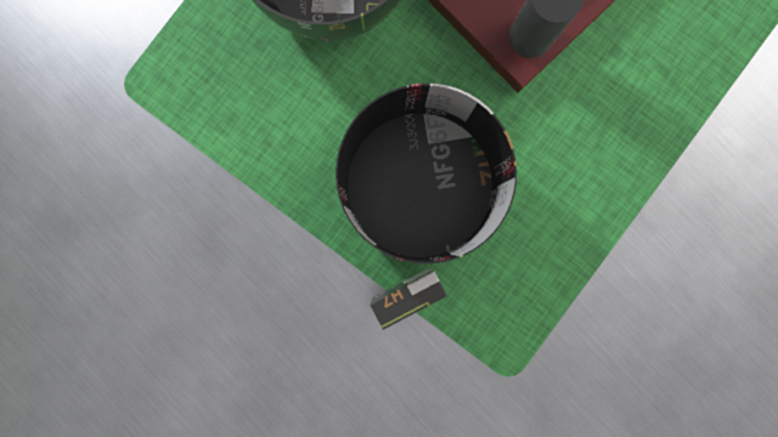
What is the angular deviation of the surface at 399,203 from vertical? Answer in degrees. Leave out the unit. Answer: 90
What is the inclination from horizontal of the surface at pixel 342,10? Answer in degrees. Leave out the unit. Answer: 0
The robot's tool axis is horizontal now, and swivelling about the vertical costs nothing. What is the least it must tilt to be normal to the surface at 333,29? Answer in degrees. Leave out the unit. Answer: 2
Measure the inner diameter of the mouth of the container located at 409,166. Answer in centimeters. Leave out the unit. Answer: 9.3
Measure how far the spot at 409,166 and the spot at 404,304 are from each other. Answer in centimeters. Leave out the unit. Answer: 9.5
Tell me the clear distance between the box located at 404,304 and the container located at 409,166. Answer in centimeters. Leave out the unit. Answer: 0.5
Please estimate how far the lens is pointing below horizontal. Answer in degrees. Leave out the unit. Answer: 88
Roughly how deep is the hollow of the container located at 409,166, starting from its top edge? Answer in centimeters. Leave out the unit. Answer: 7.4
